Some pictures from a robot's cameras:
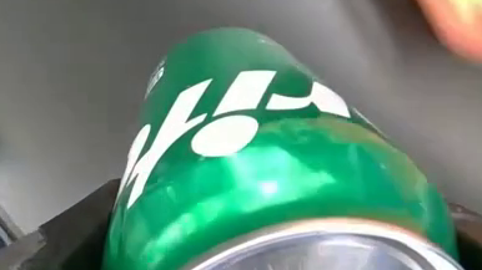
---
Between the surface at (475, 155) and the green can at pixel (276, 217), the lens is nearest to the green can at pixel (276, 217).
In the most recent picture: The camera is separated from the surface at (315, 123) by 8 cm.
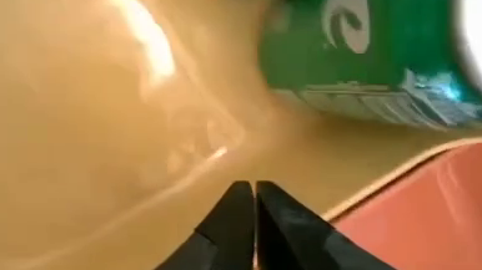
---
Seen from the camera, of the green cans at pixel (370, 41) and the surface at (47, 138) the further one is the surface at (47, 138).
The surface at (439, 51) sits 10 cm from the camera.
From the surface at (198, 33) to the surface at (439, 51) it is 12 cm.
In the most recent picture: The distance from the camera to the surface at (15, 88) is 17 cm.
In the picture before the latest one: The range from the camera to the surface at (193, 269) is 7 cm.
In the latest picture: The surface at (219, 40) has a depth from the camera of 20 cm.
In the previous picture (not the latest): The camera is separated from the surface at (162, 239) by 7 cm.
